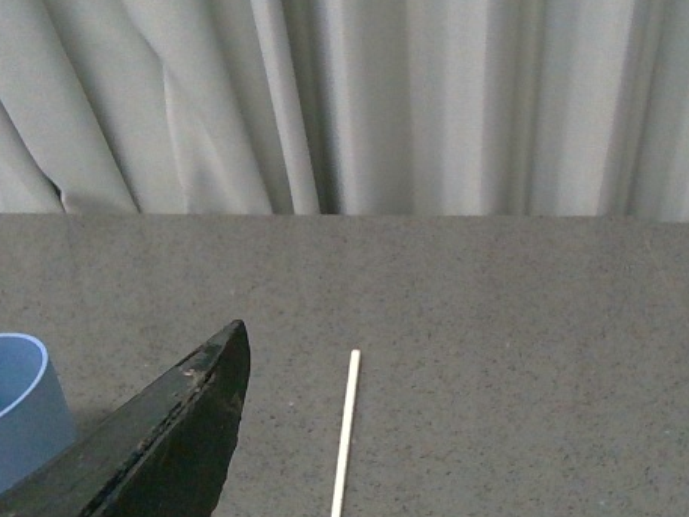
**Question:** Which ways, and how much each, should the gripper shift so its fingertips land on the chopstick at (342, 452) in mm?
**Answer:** Left 71 mm, then down 281 mm, then forward 191 mm

